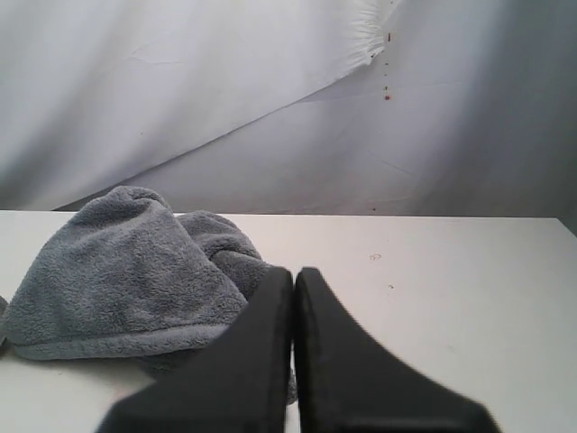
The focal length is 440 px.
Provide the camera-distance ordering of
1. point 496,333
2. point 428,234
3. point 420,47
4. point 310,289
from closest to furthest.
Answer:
point 310,289
point 496,333
point 428,234
point 420,47

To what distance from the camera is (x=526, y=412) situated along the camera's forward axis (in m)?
0.351

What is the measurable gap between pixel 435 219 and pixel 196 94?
0.505 m

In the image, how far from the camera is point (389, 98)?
0.870 m

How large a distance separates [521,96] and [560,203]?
10.36 inches

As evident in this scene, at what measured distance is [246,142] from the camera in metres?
0.915

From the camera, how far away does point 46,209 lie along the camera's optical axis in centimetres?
99.2

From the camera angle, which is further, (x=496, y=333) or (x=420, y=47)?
(x=420, y=47)

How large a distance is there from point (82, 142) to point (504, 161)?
860 millimetres

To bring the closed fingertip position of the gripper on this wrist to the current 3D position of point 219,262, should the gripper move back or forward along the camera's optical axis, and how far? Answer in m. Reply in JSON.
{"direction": "forward", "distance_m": 0.337}

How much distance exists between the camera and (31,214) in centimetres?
75.3

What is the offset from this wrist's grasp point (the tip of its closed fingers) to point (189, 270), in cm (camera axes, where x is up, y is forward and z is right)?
(-3.1, 28.6, -9.1)

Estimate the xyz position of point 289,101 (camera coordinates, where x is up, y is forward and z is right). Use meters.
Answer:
(0.193, 0.875, 0.004)

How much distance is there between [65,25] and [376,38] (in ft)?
1.864

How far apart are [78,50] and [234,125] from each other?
316 millimetres

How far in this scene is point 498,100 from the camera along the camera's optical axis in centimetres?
85.8

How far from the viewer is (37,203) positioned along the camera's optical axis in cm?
98.3

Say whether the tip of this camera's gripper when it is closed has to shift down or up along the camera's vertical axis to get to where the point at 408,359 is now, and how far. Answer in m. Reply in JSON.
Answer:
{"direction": "down", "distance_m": 0.112}

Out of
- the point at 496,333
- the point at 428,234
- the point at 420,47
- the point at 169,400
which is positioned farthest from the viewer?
the point at 420,47

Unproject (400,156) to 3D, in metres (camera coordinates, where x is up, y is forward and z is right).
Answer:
(0.089, 0.921, 0.233)

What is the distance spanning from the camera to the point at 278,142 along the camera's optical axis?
0.913 m

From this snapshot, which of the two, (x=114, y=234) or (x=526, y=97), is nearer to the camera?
(x=114, y=234)

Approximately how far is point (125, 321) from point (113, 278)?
0.152 feet

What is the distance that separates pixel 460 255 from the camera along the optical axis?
580 mm

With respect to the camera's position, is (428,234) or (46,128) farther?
(46,128)

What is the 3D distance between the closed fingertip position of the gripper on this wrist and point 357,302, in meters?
0.387

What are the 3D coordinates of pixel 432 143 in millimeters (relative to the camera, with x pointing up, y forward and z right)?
(113, 905, 293)
